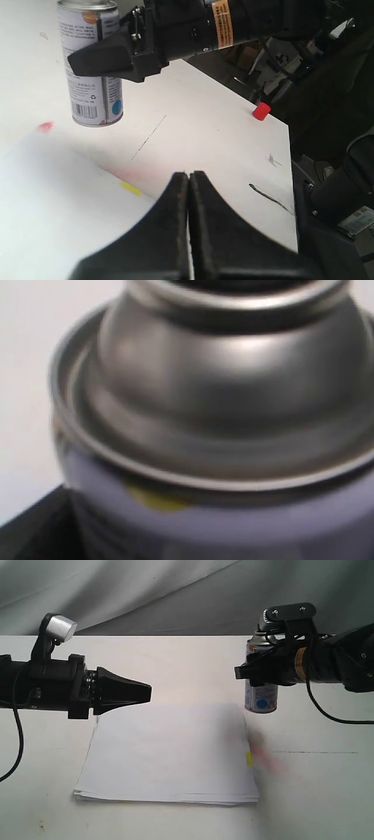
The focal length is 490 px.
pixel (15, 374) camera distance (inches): 12
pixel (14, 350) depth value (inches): 13
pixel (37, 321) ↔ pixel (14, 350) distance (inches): 1
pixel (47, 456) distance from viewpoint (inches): 11
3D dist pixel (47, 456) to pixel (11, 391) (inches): 2
